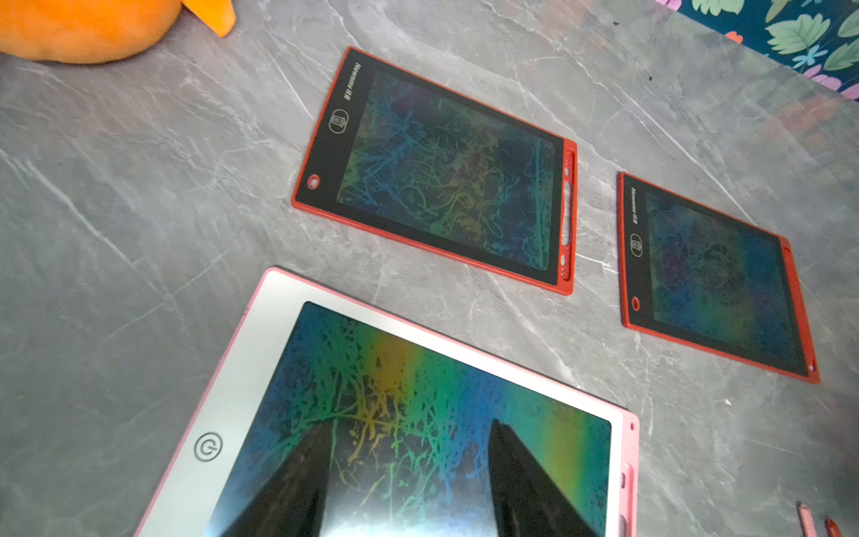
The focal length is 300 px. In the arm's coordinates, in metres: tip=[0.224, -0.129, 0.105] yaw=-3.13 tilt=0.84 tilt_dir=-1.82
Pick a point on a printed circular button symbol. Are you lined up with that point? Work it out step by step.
Printed circular button symbol: at (207, 448)
Spot straight below the gripper: (379, 410)
Offset right in the image ~ -0.089 m
Offset up in the image ~ -0.015 m
Image right, in the arm's axes = (cos(yaw), sin(yaw)) = (cos(-3.13), sin(-3.13)) = (-1.000, -0.012)
Image up, in the arm's axes = (-sin(yaw), cos(yaw)) = (0.012, -1.000)
Move = offset right * image right + offset up * image up = -0.089 * (-1.000, -0.012) + (-0.015) * (0.012, -1.000) = (0.089, 0.016) m
Goal = tip + move = (0.224, -0.129) + (0.089, 0.016) = (0.313, -0.113) m
Length of the move = sqrt(0.089**2 + 0.016**2) = 0.090 m
Lined up (within 0.02 m)? 0.090 >= 0.02, so no
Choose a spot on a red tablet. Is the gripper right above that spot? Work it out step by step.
Red tablet: at (425, 168)
Spot straight below the gripper: (379, 410)
Offset right in the image ~ 0.029 m
Offset up in the image ~ 0.164 m
Image right, in the arm's axes = (cos(yaw), sin(yaw)) = (cos(-3.13), sin(-3.13)) = (-1.000, -0.012)
Image up, in the arm's axes = (-sin(yaw), cos(yaw)) = (0.012, -1.000)
Move = offset right * image right + offset up * image up = 0.029 * (-1.000, -0.012) + 0.164 * (0.012, -1.000) = (-0.027, -0.164) m
Goal = tip + move = (0.224, -0.129) + (-0.027, -0.164) = (0.197, -0.293) m
Length of the move = sqrt((-0.027)**2 + (-0.164)**2) = 0.166 m
Lined up (within 0.02 m)? 0.166 >= 0.02, so no
